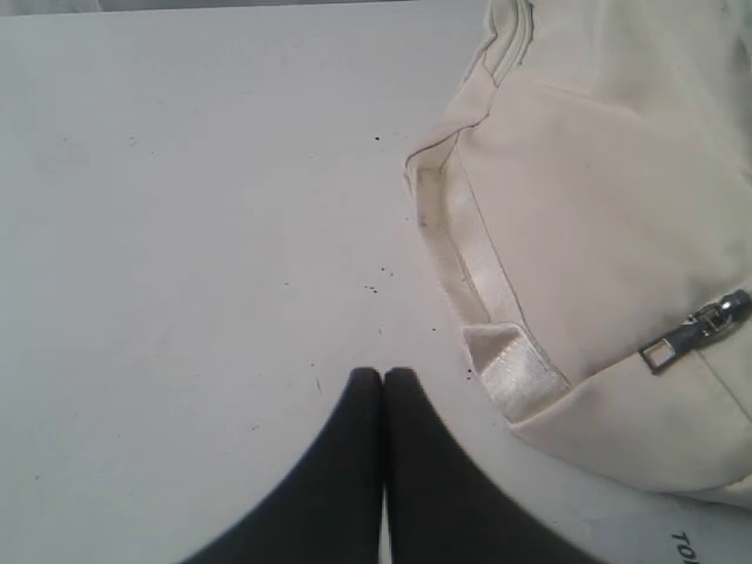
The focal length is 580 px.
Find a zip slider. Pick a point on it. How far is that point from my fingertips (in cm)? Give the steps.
Where the fingertips would meet: at (382, 410), depth ~ 12.0 cm
Zip slider: at (709, 323), depth ~ 20.4 cm
Ahead = object depth - fingertip depth = 20.4 - 12.0 = 8.4 cm
Right of the fingertips ~ 11.5 cm
Down from the fingertips ~ -0.8 cm
Straight-line distance = sqrt(ahead**2 + right**2 + down**2) = sqrt(8.4**2 + 11.5**2 + (-0.8)**2) = 14.3 cm
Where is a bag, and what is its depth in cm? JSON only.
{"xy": [581, 176], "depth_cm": 27.4}
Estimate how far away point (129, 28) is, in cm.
64.8
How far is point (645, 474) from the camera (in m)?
0.219
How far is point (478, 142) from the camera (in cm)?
34.4
